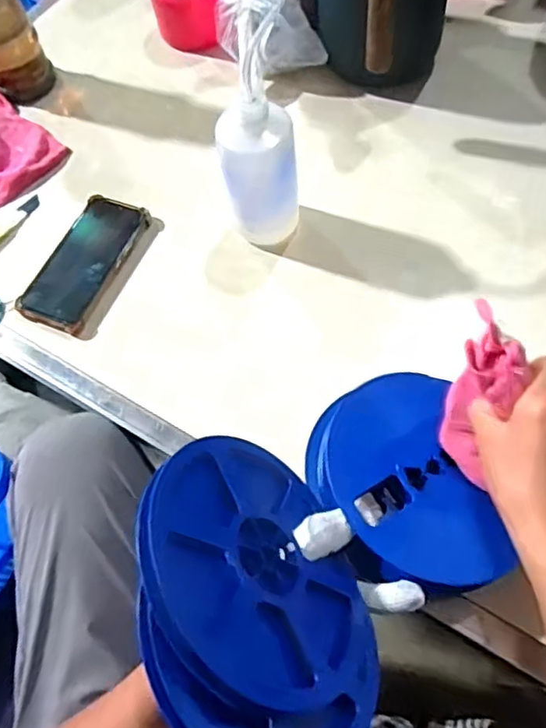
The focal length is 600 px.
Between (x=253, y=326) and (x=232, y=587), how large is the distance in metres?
0.295

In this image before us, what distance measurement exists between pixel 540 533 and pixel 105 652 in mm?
343

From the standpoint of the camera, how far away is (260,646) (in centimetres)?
35.5

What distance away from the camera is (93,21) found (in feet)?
2.752

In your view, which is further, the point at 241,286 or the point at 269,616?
the point at 241,286

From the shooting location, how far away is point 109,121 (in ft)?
2.495

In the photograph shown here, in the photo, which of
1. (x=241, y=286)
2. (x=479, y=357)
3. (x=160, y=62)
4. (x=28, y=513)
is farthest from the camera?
(x=160, y=62)

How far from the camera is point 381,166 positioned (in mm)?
668

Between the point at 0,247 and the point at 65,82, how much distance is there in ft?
0.844

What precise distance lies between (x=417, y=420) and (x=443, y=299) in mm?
168

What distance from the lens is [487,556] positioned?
0.454m

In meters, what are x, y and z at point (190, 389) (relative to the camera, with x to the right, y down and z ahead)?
(-0.078, 0.024, 0.574)

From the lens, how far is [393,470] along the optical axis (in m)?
0.472

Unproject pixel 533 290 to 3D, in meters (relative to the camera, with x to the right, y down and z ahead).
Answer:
(0.252, -0.071, 0.578)

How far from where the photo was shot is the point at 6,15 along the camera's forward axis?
0.683 meters

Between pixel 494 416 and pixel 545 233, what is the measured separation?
10.14 inches

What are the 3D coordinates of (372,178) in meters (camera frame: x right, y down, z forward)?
(0.110, -0.205, 0.656)

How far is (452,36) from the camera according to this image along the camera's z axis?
0.764m

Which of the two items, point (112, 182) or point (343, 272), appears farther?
point (112, 182)

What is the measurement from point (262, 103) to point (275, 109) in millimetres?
14

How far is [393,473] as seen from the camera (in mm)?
473

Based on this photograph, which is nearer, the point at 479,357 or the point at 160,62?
the point at 479,357

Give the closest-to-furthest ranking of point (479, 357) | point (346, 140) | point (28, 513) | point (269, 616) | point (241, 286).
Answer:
1. point (269, 616)
2. point (479, 357)
3. point (28, 513)
4. point (241, 286)
5. point (346, 140)
